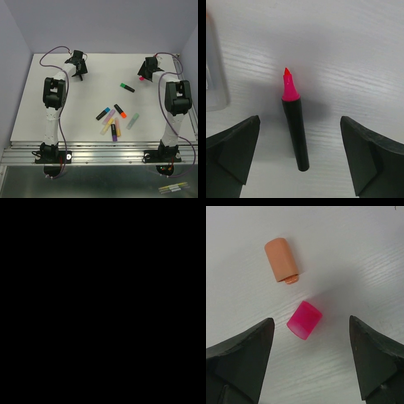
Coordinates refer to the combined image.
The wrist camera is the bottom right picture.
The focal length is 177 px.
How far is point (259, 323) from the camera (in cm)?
12.6
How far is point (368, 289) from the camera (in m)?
0.17
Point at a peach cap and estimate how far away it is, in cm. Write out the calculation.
Position in the image: (281, 259)
Edges: (274, 239), (290, 283)
Size in the image = sqrt((290 - 274)^2 + (283 - 239)^2) = 47 px
Actual size ≈ 4.6 cm
Depth = focal length * actual size / size in the image = 177 * 4.6 / 47 = 17.3 cm
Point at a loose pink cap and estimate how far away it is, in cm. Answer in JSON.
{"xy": [304, 320], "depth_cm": 17.4}
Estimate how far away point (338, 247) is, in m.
0.18
